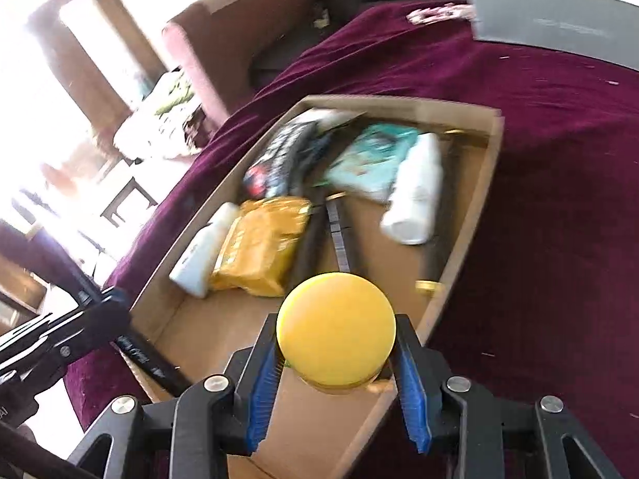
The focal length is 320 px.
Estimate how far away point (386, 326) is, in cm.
10.2
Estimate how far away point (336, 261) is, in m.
0.215
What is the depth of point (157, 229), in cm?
31.1
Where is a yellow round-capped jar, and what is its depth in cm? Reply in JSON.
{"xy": [336, 328], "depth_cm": 10.1}
